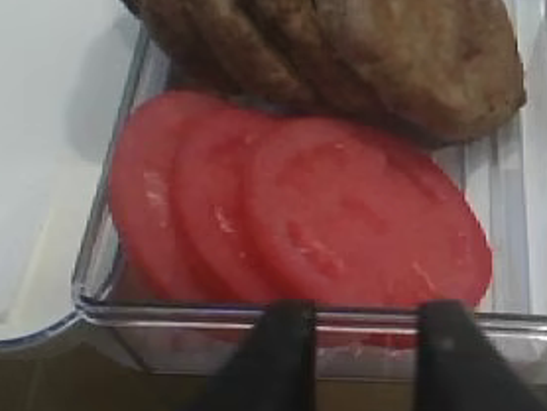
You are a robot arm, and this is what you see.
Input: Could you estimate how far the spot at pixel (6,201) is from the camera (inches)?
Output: roughly 13.3 inches
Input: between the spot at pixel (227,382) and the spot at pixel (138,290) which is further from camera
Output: the spot at pixel (138,290)
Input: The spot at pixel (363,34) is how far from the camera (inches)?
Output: roughly 11.5 inches
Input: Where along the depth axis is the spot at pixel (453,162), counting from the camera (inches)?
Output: roughly 12.9 inches
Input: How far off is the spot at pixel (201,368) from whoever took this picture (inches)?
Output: roughly 11.4 inches
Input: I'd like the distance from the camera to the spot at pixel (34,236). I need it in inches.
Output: roughly 12.9 inches
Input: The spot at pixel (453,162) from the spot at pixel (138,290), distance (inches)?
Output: roughly 4.6 inches
